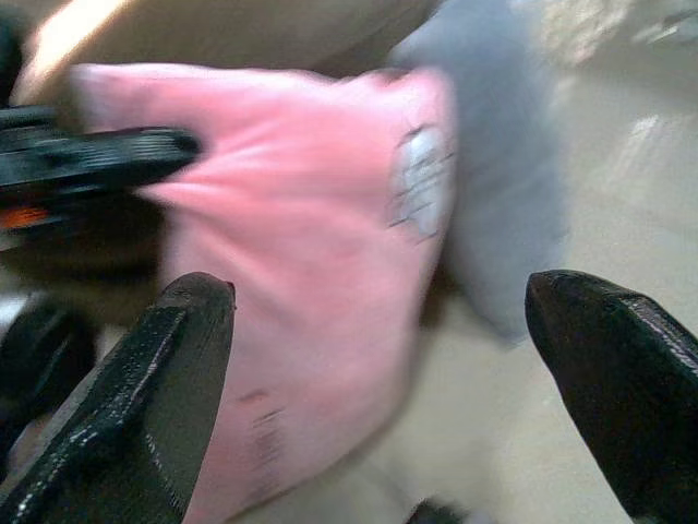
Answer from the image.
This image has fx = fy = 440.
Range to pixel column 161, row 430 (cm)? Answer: approximately 6 cm
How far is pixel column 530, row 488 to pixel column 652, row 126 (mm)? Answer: approximately 747 mm
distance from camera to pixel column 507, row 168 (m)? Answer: approximately 0.46 m
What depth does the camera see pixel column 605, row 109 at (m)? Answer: approximately 0.90 m
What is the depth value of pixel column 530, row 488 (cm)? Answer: approximately 50 cm
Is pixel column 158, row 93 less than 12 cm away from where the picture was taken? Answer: no
